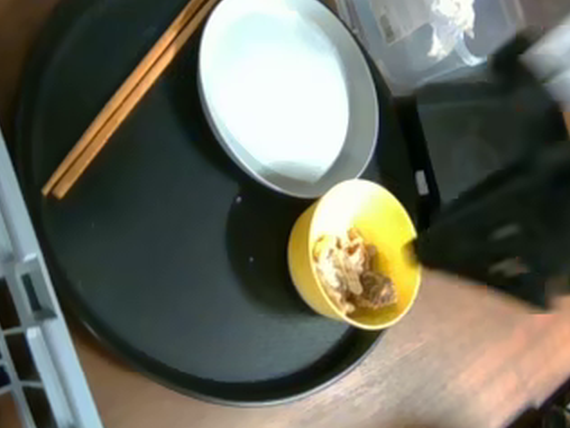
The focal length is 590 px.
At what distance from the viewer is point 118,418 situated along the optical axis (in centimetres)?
37.4

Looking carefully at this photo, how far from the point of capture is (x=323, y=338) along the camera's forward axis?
485 mm

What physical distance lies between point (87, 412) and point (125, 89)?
0.782 ft

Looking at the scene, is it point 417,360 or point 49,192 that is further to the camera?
point 417,360

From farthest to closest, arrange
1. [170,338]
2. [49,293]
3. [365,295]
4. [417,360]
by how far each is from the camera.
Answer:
[417,360] → [365,295] → [170,338] → [49,293]

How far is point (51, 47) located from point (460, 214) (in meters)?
0.282

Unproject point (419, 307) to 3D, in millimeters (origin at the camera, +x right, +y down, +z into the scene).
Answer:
(129, 91, 568)

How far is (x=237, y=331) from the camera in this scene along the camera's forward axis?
0.438 m

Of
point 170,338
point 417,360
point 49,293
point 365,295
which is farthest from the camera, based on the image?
point 417,360

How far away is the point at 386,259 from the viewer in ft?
1.687

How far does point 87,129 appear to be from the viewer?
0.399 meters

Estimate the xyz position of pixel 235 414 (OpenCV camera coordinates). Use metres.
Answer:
(-0.037, 0.148, 0.426)

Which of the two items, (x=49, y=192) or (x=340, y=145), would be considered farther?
(x=340, y=145)

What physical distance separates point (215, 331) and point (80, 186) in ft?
0.463

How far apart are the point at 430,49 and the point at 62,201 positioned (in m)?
0.340

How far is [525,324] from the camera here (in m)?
0.672

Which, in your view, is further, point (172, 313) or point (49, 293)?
point (172, 313)

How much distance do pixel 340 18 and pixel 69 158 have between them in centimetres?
28.1

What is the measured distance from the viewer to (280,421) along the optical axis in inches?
17.68

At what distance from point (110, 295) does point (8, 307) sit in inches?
2.68

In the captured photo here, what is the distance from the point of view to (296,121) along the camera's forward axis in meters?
0.514

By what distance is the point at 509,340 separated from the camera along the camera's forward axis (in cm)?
64.6

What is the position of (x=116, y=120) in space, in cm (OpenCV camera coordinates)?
(-11.9, -6.5, 40.8)
